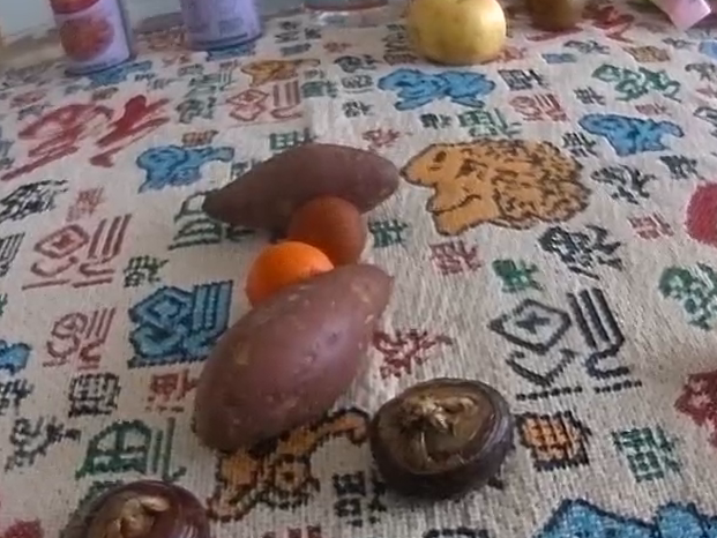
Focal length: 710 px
Determine whether the sweet potato at x=288, y=358 is narrower than 7 cm. -> Yes
From this vantage point, how far off is the sweet potato at x=288, y=358? A rough figure will do. -> 21 cm
